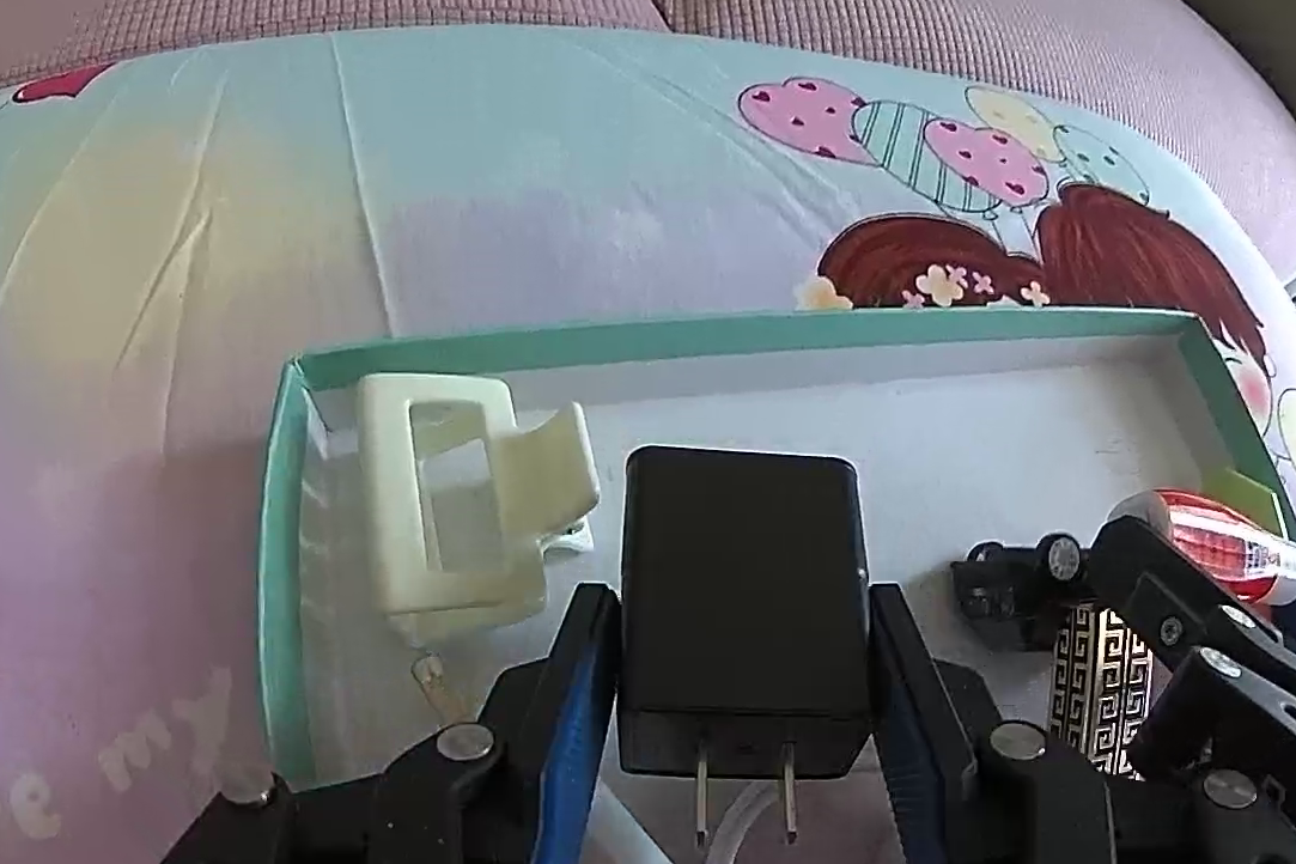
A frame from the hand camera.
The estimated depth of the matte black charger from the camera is 11.5 cm.
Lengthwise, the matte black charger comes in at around 5.5 cm.
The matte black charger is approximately 3.7 cm in width.
